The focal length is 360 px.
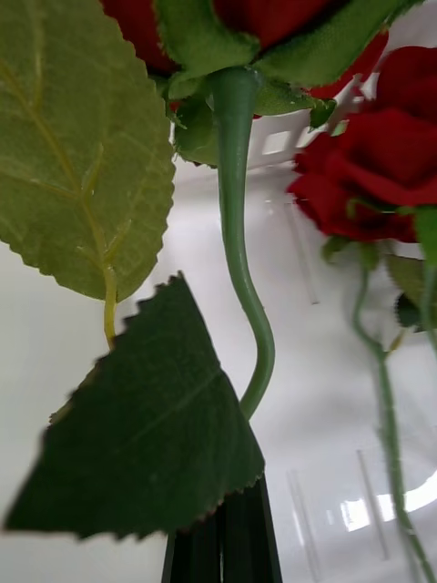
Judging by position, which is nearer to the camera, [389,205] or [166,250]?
[389,205]

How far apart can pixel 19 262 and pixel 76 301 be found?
1.87 inches

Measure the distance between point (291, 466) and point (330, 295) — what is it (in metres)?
0.12

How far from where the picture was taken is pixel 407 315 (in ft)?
0.71

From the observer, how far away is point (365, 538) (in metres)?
0.23

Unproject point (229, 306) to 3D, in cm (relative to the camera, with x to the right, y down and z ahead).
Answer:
(1.1, 1.0, 25.0)

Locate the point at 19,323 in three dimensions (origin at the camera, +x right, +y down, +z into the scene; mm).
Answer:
(-131, 21, 240)

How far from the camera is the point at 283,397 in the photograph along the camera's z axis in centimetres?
24.4

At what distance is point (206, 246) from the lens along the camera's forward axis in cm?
25.3

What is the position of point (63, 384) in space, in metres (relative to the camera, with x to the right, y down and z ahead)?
(-0.101, 0.062, 0.238)

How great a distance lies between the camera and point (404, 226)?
0.607 feet

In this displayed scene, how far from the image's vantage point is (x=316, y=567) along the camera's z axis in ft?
0.76

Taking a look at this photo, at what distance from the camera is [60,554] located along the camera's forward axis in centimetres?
22.8

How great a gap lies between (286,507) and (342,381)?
0.09 meters

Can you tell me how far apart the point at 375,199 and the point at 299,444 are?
0.16 meters

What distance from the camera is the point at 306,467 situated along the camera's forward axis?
24.0cm

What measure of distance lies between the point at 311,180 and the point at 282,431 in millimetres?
163

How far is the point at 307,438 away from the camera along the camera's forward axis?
0.793 ft

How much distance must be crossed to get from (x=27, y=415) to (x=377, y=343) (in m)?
0.24
